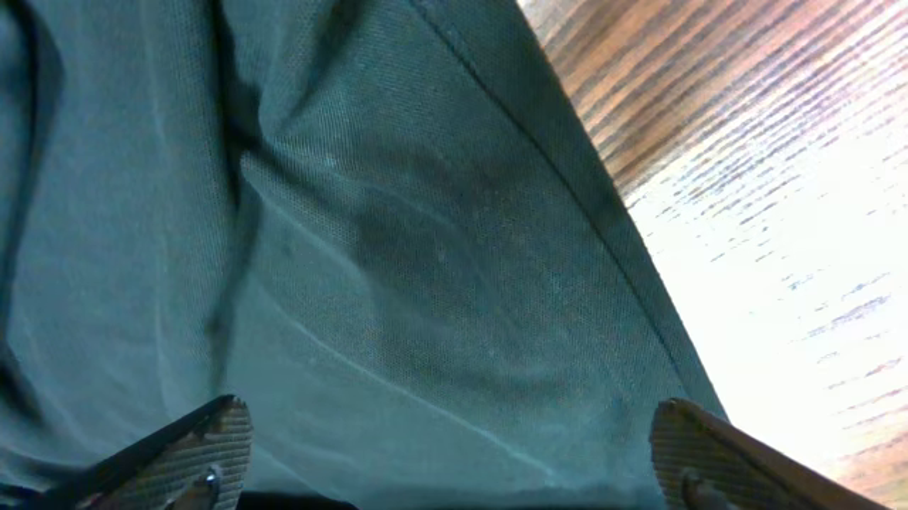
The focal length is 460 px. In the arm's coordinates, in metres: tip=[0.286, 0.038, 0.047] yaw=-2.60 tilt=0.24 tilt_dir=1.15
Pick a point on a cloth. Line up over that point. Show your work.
Cloth: pixel (426, 240)
Spot straight below the gripper: (487, 269)
Error right in the image ~ -0.019 m
Error up in the image ~ 0.009 m
Image right, in the arm's axes = (cos(yaw), sin(yaw)) = (cos(-2.60), sin(-2.60)) = (-0.857, -0.516)
Image up, in the arm's axes = (-sin(yaw), cos(yaw)) = (0.516, -0.857)
Move = error right * image right + error up * image up = -0.019 * (-0.857, -0.516) + 0.009 * (0.516, -0.857) = (0.021, 0.002) m
New position = tip + move = (0.286, 0.038) + (0.021, 0.002) = (0.307, 0.040) m
Distance to move = sqrt(0.021**2 + 0.002**2) = 0.021 m
Already lined up (within 0.02 m)? 0.021 >= 0.02, so no
